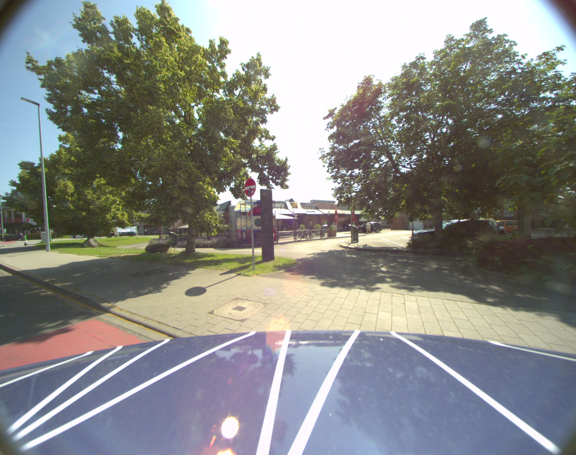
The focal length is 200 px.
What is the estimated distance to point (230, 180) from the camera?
10213mm

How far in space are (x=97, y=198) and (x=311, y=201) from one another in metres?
30.7

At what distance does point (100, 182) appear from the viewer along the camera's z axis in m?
8.64

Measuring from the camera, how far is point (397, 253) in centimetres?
1152

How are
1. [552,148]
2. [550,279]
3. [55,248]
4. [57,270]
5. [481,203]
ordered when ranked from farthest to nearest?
[55,248], [481,203], [57,270], [552,148], [550,279]

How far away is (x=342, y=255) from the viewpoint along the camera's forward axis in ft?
35.5

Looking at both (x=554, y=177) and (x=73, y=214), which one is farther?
(x=73, y=214)

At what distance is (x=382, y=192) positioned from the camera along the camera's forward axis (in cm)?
1223

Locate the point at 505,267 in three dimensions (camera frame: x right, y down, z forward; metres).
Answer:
(5.41, 0.94, 5.06)

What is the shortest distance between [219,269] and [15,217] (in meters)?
70.6

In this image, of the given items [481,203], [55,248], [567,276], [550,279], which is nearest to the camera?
[567,276]

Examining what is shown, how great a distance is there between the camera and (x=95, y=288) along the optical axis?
5383 millimetres

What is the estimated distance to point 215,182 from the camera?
9.19 meters

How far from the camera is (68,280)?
6402 millimetres

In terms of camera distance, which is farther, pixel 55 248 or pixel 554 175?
pixel 55 248

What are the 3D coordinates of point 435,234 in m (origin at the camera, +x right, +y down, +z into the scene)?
(8.29, 0.26, 11.42)

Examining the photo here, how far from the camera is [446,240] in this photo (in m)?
10.8

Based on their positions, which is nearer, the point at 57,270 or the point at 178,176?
the point at 178,176

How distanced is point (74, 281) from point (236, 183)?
755cm

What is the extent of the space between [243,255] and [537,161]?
1200cm

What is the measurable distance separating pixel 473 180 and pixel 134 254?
17107mm

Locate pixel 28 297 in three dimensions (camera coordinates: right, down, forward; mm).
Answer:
(-6891, 1777, 5339)

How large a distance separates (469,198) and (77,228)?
30.3 meters
